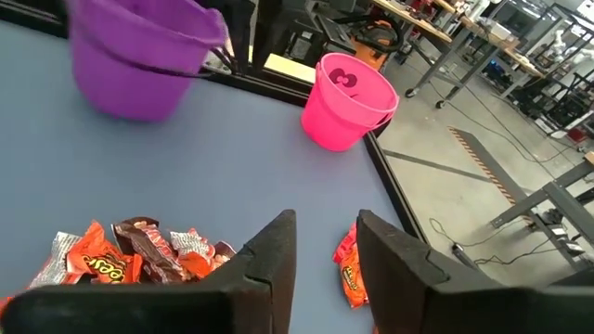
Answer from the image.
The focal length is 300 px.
[INFO] the orange wrapper seen at (x=96, y=258) depth: 23 centimeters
[INFO] the pink basket seen at (x=351, y=106) width estimate: 12 centimeters
[INFO] farthest of the pink basket seen at (x=351, y=106) and the purple basket seen at (x=160, y=32): the pink basket
